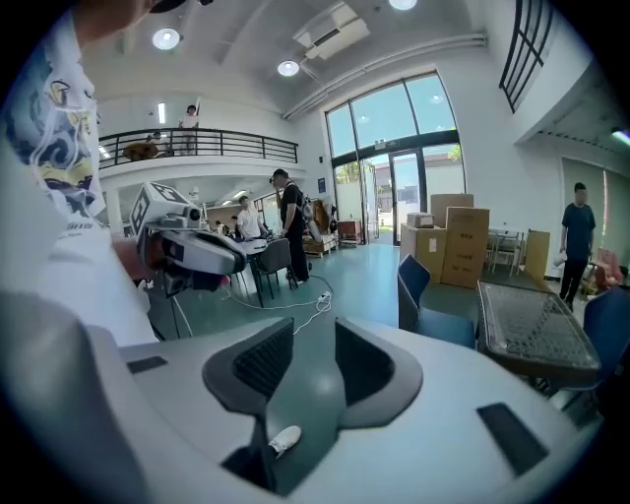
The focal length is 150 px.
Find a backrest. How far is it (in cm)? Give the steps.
Position in the image: (277, 256)
Endpoints: (258, 259), (289, 253)
Apparent size = √((289 − 258)² + (259 − 253)²) = 32 px
Actual size ≈ 42.6 cm
Depth = focal length × actual size ÷ apparent size = 150 × 42.6 ÷ 32 = 199.7 cm
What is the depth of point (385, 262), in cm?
296.2
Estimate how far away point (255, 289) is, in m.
2.363
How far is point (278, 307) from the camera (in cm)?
183.4
